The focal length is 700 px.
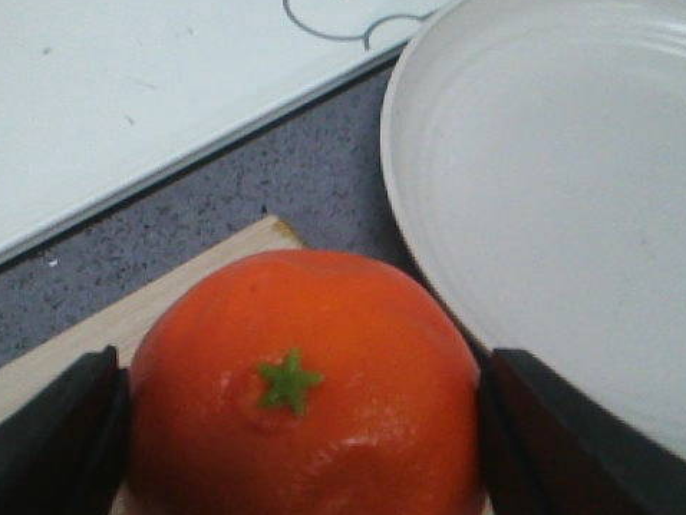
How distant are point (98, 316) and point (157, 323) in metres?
0.08

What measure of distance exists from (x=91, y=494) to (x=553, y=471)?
6.2 cm

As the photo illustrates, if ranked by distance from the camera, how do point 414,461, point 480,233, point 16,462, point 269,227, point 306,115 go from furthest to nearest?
point 306,115 → point 480,233 → point 269,227 → point 414,461 → point 16,462

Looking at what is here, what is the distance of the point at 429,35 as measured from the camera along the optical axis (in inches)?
9.77

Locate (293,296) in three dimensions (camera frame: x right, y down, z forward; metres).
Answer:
(-0.008, 0.006, 0.113)

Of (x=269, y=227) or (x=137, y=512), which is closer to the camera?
(x=137, y=512)

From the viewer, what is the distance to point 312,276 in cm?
11.8

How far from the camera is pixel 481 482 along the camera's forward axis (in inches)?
4.51

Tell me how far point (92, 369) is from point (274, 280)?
0.104ft

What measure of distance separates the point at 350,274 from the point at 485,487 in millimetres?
40

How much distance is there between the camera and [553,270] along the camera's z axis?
0.749 ft

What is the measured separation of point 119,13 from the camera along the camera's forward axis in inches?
10.76

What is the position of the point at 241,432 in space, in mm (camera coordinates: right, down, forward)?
(-14, 24, 99)

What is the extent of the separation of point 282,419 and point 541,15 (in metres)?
0.23

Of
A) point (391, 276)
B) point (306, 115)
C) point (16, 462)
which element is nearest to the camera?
point (16, 462)

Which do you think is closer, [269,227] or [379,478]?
[379,478]

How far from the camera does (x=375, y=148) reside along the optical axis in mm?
251

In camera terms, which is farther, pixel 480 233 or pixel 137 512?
pixel 480 233

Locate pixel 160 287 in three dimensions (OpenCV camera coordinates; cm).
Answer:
(-5.2, 0.9, 19.7)

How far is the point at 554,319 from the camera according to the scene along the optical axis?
21.9cm

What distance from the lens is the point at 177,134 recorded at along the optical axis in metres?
0.24

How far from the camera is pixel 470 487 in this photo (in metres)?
0.11

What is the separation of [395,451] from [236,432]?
2.2cm
